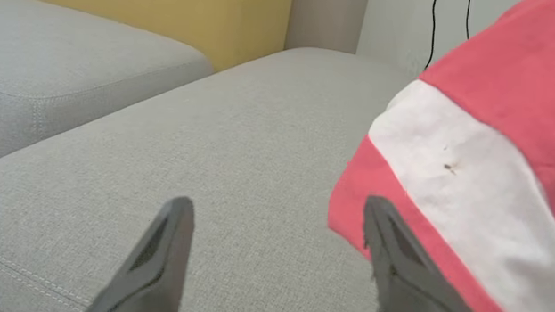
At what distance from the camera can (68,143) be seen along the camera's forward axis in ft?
1.833

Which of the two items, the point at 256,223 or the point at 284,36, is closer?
the point at 256,223

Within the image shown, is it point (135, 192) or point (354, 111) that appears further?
point (354, 111)

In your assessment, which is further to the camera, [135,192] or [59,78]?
[59,78]

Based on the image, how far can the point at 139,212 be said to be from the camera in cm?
44.8

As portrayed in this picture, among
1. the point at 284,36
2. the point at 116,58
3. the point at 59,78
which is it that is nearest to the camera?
the point at 59,78

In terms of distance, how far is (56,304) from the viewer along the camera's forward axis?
0.370 meters

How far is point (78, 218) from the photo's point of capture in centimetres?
43.1

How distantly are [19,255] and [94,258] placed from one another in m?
0.071

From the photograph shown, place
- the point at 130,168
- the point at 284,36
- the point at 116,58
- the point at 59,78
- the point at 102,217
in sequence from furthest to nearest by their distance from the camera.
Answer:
the point at 284,36
the point at 116,58
the point at 59,78
the point at 130,168
the point at 102,217

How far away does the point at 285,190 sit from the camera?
52.0 centimetres

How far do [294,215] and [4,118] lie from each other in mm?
550

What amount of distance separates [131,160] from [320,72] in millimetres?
595

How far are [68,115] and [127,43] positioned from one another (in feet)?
1.068

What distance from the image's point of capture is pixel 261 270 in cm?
40.1

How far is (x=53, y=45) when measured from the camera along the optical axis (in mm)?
897

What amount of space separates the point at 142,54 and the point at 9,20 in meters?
0.325

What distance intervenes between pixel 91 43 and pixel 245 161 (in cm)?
59.6

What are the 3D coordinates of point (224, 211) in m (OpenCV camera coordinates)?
(-0.057, 0.059, 0.466)

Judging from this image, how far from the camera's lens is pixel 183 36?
1198mm

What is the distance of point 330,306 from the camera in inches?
14.89

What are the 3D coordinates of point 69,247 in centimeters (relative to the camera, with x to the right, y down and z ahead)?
(-19.3, 8.4, 40.4)

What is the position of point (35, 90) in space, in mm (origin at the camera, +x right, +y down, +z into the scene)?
(-410, -111, 740)
